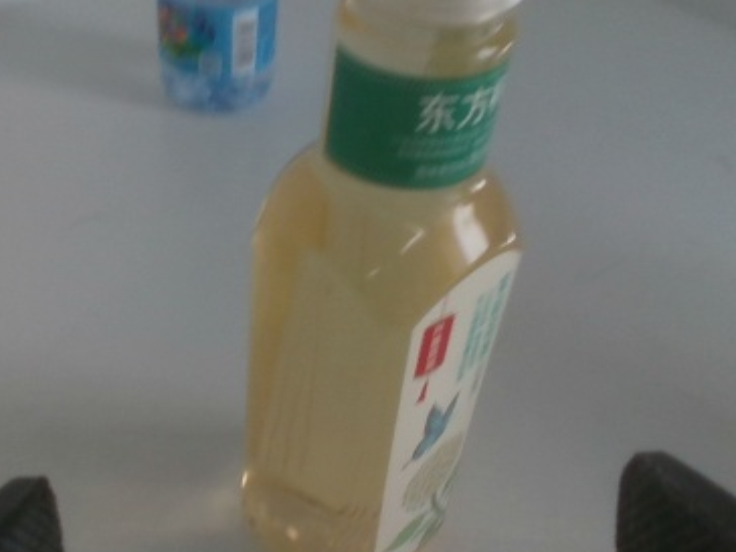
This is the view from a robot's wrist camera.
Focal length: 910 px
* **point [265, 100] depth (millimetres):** 532
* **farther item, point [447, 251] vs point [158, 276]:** point [158, 276]
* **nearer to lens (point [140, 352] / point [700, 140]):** point [140, 352]
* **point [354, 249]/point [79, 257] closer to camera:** point [354, 249]
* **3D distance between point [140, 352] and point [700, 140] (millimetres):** 357
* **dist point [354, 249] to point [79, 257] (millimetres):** 229
